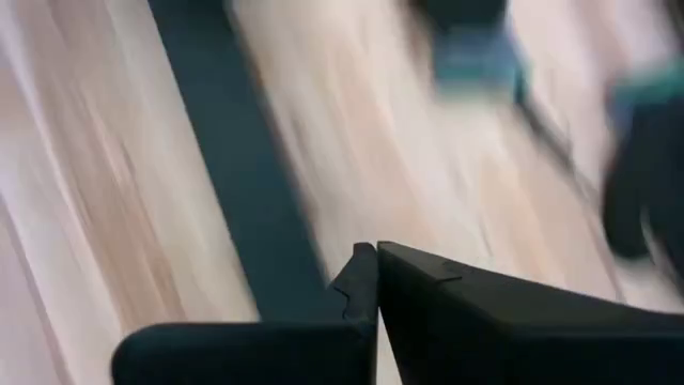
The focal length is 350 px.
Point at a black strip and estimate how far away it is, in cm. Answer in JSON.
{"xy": [269, 233], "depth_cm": 28.8}
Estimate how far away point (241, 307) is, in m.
0.283
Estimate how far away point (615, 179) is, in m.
0.292
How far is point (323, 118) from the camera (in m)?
0.295
